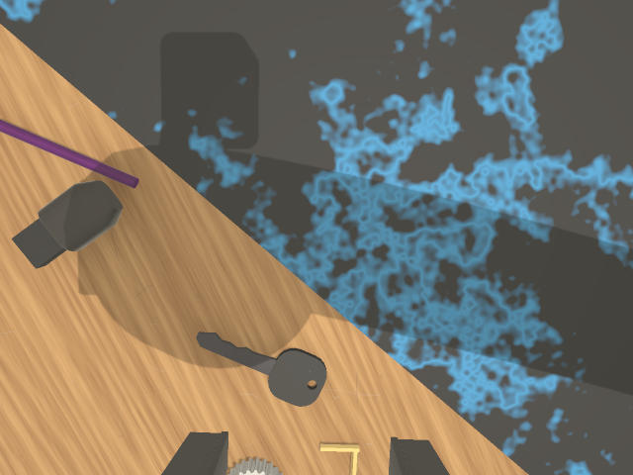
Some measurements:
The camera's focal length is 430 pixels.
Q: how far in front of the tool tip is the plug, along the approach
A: about 6.8 cm
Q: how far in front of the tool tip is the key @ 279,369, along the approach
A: about 8.1 cm
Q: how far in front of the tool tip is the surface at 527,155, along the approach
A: about 8.5 cm
